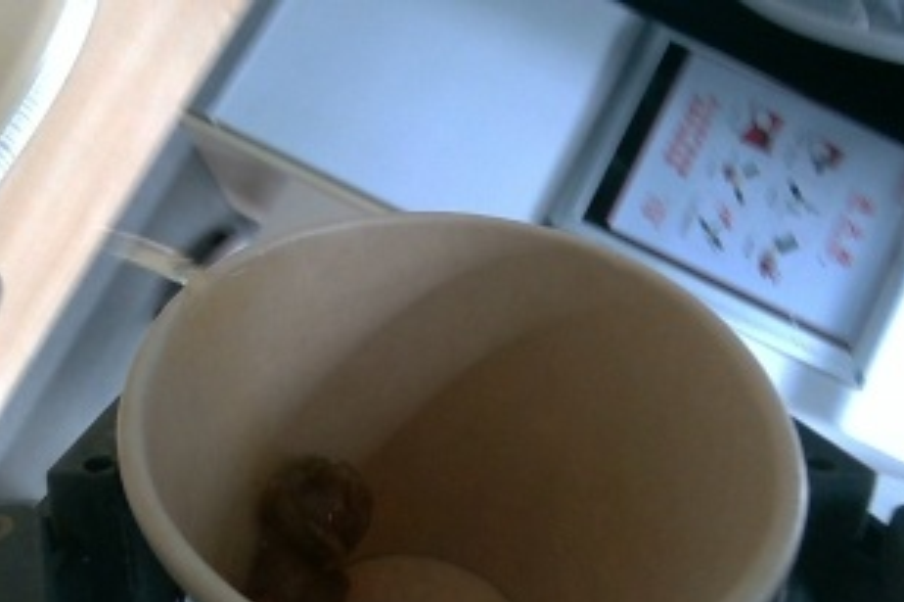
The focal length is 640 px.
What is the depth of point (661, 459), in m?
0.089
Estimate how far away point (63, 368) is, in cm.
158.8
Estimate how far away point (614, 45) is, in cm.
147.7
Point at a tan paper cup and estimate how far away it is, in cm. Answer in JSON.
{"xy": [453, 350], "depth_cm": 12.2}
